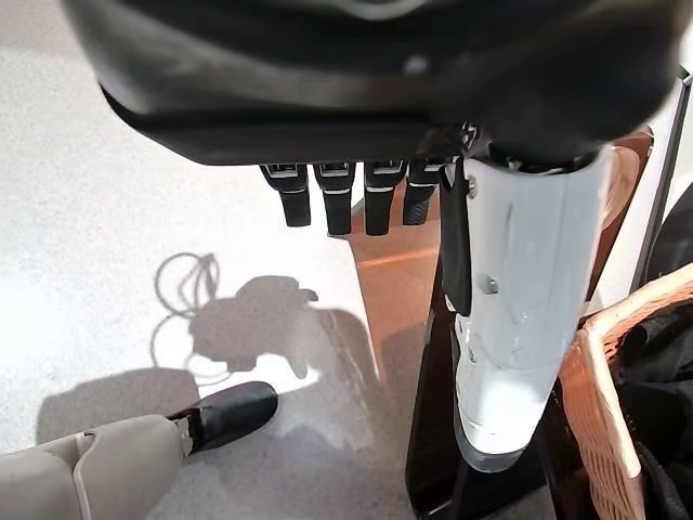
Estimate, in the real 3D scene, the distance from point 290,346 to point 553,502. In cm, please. approximately 35.5 cm
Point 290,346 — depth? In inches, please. approximately 20.1 in
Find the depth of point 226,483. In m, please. approximately 0.432 m
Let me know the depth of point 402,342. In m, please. approximately 0.566 m
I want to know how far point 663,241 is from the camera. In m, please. approximately 0.479 m
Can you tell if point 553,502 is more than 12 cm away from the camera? yes
